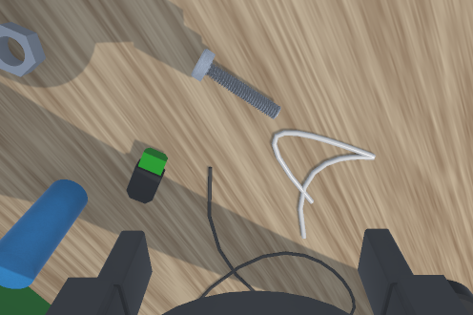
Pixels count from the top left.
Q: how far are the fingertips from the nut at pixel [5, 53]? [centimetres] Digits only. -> 20.6
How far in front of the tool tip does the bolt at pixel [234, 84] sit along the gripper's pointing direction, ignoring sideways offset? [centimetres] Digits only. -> 12.1
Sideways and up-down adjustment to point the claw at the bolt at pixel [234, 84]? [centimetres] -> left 1.2; up 3.6
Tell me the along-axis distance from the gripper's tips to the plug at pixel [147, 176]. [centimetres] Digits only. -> 11.7
